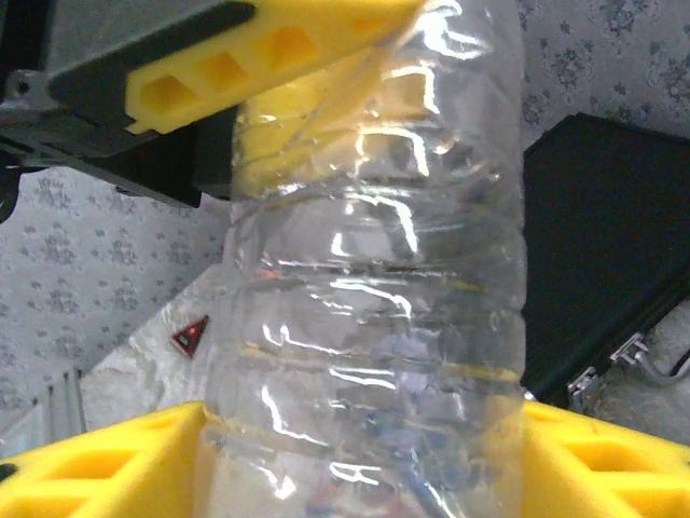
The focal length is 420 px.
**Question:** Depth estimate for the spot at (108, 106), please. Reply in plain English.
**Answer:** Its depth is about 7.6 centimeters.

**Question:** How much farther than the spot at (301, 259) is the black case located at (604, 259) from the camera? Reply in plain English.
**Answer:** The black case located at (604, 259) sits 27.9 centimeters further back.

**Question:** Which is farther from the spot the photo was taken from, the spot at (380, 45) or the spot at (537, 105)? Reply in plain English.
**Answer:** The spot at (537, 105) is more distant.

